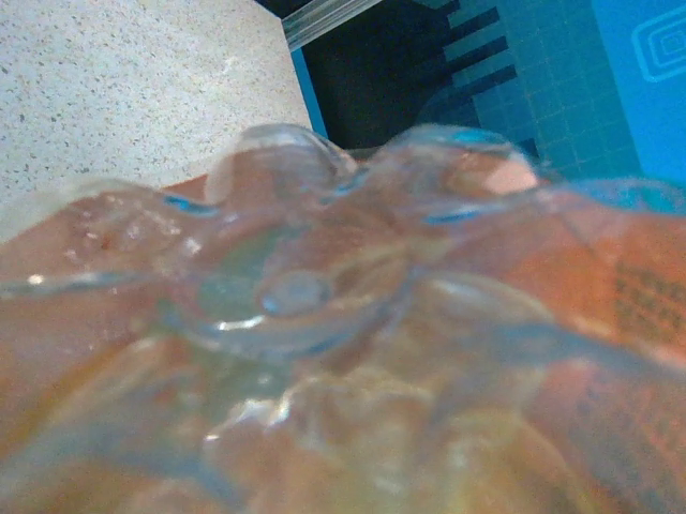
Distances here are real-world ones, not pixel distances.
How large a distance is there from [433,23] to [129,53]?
0.45m

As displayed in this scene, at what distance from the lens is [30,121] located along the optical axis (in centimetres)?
27.3

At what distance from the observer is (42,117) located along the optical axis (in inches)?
11.06

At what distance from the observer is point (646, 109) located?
0.52m

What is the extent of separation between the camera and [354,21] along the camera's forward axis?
674mm

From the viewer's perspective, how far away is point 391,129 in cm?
66.9

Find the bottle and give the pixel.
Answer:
(322, 343)

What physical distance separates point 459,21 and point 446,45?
0.116ft

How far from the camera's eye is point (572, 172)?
56.8cm

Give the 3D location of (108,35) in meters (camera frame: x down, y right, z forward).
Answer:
(-0.187, -0.198, 0.349)

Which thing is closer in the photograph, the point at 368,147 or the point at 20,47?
the point at 20,47

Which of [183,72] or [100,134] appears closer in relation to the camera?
[100,134]

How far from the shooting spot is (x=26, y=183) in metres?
0.26

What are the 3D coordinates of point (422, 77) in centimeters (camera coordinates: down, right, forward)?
(-27.5, 12.3, 63.9)

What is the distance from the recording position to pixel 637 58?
52.3 centimetres

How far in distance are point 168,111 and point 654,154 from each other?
1.892ft

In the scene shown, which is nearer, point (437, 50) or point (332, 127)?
point (437, 50)

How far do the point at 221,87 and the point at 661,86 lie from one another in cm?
53.8
